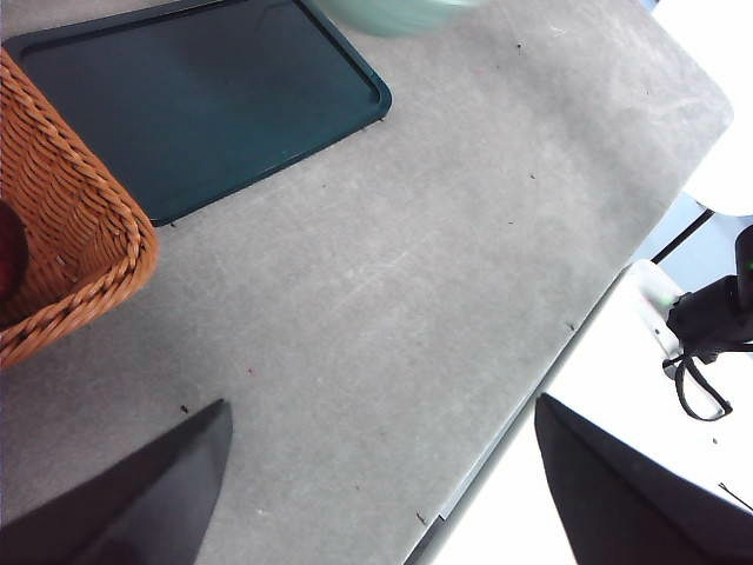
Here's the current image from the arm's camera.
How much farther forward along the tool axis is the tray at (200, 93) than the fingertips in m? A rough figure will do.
0.33 m.
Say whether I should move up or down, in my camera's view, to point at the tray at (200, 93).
Up.
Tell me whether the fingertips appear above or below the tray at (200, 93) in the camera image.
Below.
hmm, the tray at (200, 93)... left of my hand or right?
Left.
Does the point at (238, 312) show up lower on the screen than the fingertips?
No.
